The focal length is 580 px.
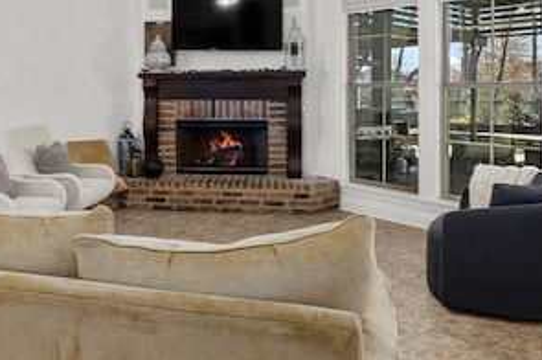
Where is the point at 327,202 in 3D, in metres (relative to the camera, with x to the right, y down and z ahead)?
(0.53, 0.20, 6.00)

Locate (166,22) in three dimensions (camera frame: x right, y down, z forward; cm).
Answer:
(-111, -166, 593)

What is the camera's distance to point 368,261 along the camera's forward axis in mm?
1575

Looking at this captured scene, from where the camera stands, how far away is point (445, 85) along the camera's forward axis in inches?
209

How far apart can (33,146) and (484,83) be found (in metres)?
3.95

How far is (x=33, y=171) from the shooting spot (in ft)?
16.5

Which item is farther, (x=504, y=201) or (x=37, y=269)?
(x=504, y=201)

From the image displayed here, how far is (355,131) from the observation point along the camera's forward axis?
6077mm

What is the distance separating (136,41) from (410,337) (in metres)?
4.22

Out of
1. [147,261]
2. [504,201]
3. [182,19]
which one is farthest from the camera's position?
[182,19]

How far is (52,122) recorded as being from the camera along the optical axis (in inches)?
223

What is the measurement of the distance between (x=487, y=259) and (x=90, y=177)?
3373 mm

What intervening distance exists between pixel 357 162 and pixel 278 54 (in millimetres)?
1364

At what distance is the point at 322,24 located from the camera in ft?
19.6

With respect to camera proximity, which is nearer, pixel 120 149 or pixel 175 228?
pixel 175 228

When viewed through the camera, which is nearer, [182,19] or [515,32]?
[515,32]

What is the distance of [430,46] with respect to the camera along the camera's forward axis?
5.30m

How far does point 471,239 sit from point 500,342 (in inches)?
21.2

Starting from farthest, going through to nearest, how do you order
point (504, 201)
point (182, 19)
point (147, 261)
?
1. point (182, 19)
2. point (504, 201)
3. point (147, 261)

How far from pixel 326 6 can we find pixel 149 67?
1.93 metres

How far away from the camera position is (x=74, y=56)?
18.8 ft

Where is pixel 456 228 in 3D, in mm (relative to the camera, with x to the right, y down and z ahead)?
(1018, 249, 3540)

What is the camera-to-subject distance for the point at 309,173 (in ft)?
20.3
